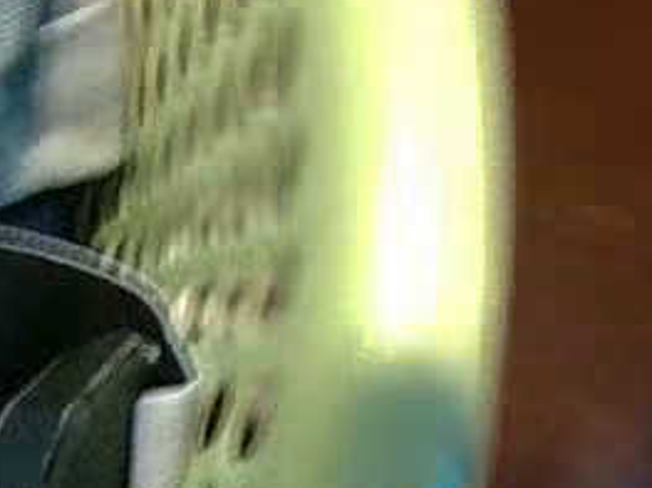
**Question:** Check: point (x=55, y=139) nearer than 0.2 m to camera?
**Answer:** Yep

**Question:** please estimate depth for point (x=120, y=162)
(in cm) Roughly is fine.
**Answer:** 16 cm

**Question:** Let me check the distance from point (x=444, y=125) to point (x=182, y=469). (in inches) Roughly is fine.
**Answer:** 2 in

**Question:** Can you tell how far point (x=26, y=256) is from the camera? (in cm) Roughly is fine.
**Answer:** 13 cm

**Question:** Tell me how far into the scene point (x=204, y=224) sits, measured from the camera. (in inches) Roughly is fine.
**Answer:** 5 in

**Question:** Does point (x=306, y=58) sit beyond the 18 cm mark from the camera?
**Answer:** Nope

